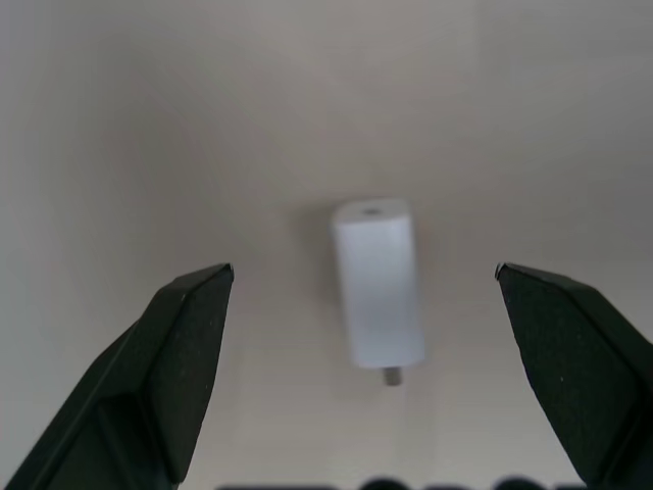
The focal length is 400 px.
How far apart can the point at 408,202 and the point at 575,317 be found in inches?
2.59

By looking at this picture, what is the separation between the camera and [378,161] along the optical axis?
0.422 ft

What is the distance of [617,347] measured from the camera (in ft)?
0.207

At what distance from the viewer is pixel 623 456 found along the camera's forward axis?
0.062 m

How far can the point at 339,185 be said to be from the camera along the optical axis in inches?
5.19

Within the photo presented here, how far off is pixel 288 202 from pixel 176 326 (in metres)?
0.075

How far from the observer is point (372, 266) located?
11.8cm

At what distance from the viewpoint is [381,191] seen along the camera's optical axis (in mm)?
130

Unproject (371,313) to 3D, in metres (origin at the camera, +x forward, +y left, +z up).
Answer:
(0.121, -0.014, -0.020)

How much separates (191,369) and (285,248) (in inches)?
2.71

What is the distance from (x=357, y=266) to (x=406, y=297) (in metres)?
0.017

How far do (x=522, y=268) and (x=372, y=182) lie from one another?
54 mm

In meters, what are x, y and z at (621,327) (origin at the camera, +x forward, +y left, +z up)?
(0.067, -0.050, -0.014)

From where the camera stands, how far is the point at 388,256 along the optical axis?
11.7 centimetres

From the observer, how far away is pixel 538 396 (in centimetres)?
8.5

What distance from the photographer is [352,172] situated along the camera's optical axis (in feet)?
0.428

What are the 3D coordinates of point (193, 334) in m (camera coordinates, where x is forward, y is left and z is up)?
(0.074, 0.024, -0.016)

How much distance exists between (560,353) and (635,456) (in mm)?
20
